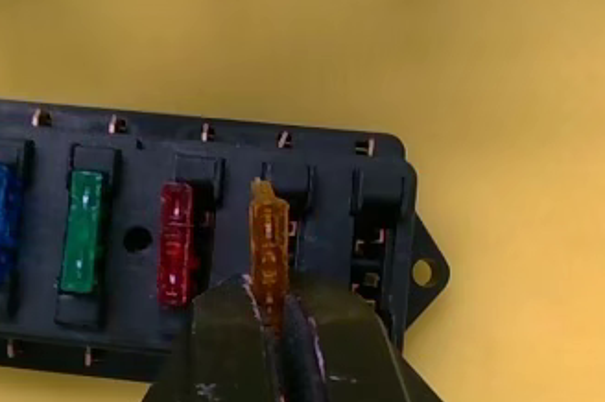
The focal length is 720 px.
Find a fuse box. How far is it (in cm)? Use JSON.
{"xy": [47, 236], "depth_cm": 13.2}
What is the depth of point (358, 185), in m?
0.126
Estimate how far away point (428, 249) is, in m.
0.137
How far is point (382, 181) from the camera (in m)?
0.126
